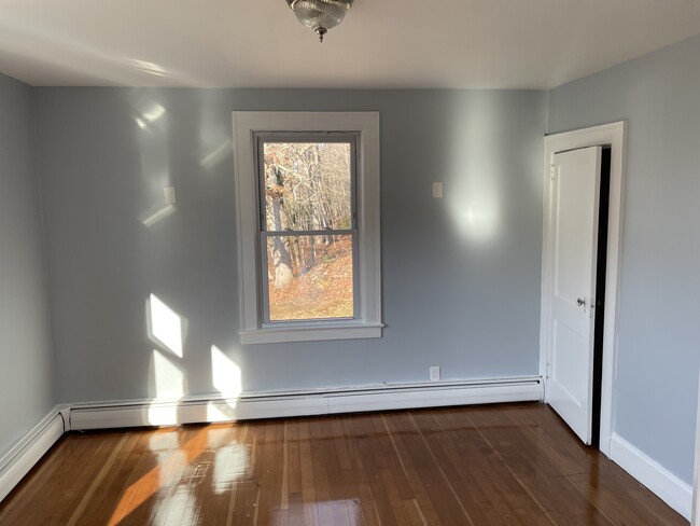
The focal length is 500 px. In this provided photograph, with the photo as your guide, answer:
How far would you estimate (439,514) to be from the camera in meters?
2.51

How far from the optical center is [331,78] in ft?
10.3

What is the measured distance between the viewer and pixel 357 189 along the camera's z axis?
11.8ft

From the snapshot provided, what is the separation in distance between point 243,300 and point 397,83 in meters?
1.81

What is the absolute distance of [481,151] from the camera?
3627mm

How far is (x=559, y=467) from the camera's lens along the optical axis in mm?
2932

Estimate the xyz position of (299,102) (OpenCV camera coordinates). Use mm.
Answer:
(-343, -1096, 3436)

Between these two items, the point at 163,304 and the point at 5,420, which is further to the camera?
the point at 163,304

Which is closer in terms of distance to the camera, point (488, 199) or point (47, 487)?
point (47, 487)

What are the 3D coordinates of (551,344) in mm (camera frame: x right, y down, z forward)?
(1477, 595, 3668)

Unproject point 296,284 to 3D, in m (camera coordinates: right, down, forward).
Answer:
(-0.39, 0.15, 3.66)

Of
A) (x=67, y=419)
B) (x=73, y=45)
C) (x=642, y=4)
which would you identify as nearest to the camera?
(x=642, y=4)

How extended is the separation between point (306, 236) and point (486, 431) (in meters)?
1.83

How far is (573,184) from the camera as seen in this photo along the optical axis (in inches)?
127

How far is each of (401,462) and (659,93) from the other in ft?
8.11

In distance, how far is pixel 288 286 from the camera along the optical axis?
366 centimetres

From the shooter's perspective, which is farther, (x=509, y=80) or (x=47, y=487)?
(x=509, y=80)

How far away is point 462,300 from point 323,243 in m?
1.12

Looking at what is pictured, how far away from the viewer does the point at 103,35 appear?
7.42 ft

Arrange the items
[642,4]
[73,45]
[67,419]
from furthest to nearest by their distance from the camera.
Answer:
[67,419], [73,45], [642,4]

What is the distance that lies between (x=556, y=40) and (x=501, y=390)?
247cm

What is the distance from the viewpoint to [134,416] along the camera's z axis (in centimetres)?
350

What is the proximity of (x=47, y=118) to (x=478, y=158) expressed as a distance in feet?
9.58
